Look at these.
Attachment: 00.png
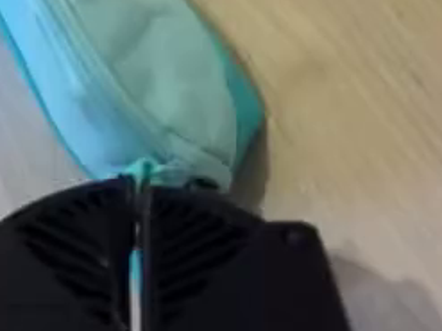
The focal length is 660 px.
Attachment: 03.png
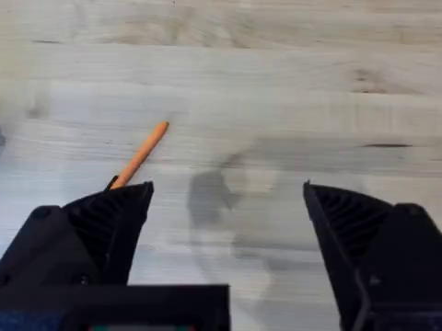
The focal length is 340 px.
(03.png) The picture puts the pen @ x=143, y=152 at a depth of 0.38 m.
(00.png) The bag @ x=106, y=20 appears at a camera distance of 0.23 m.
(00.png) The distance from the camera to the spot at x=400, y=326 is 0.26 m.
